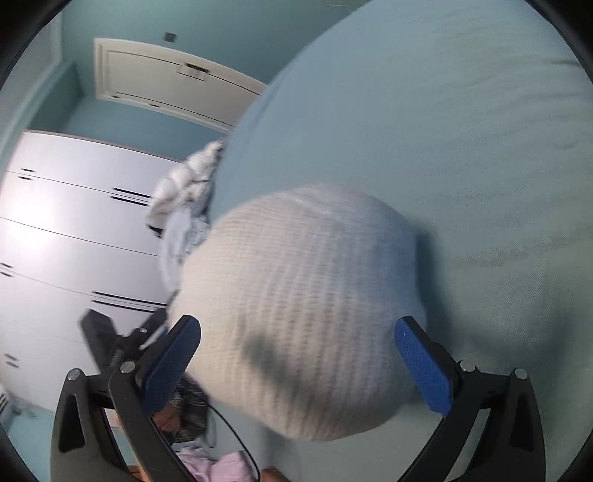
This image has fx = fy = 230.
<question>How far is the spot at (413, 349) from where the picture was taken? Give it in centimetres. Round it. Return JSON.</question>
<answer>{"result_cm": 8}</answer>
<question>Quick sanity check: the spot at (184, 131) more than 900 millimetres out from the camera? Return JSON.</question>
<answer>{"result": true}</answer>
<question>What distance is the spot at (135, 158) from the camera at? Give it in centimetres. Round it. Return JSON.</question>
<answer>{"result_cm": 130}</answer>
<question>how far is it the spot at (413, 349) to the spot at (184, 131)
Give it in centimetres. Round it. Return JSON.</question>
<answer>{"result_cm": 248}</answer>
